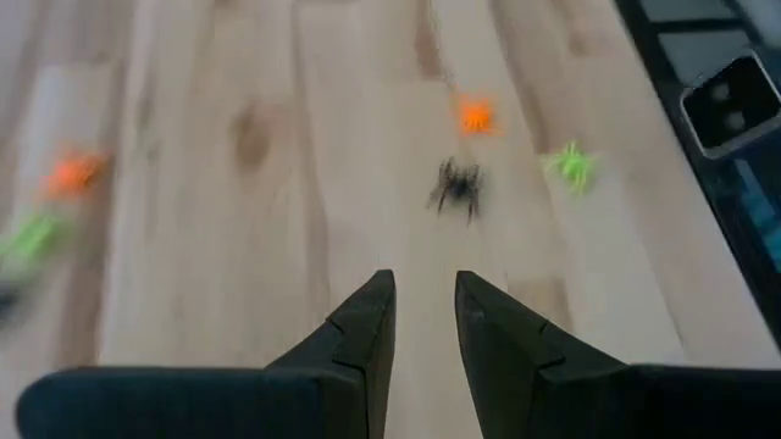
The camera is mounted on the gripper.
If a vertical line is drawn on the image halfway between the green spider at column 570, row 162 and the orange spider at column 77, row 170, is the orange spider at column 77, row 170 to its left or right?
left
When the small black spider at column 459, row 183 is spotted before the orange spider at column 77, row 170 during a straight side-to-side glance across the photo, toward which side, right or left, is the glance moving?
left
